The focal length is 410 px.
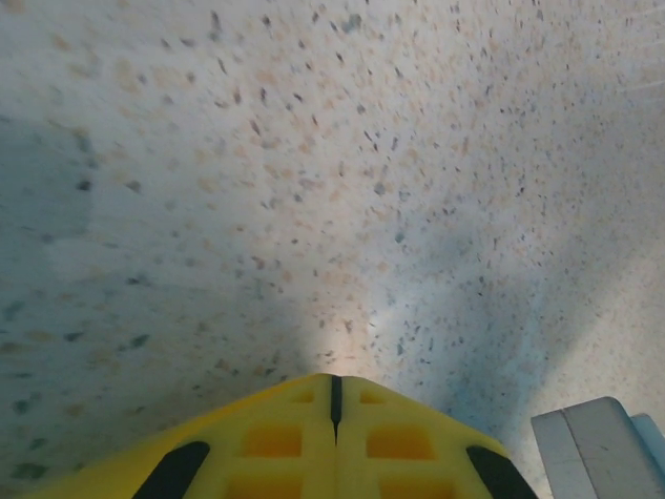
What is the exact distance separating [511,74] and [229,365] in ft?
0.471

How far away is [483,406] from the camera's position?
17.2 centimetres

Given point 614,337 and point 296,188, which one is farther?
point 614,337

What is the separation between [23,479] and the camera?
74 mm

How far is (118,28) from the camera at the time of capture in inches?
2.90

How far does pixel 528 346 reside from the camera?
0.627 feet

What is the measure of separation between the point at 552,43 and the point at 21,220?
195 millimetres

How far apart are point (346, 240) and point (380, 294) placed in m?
0.023

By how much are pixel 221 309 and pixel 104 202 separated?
33mm

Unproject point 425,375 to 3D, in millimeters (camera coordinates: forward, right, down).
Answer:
(144, 33, 44)

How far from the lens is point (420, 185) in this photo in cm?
13.0

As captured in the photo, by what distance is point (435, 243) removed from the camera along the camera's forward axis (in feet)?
0.454

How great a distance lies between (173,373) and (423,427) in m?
0.054

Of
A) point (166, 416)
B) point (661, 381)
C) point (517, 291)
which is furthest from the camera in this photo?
point (661, 381)

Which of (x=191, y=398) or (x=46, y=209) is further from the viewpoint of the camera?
(x=191, y=398)

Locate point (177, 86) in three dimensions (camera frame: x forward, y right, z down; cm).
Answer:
(8.1, -3.1, -3.3)

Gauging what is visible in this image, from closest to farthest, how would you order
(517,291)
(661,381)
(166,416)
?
(166,416) → (517,291) → (661,381)

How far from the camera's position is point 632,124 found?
9.46 inches

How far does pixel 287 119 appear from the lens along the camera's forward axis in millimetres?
98

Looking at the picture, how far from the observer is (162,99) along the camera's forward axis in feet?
0.262

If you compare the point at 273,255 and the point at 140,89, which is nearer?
the point at 140,89

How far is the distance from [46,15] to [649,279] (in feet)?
1.222

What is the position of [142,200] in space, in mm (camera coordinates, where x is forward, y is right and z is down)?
(80, -37, -10)
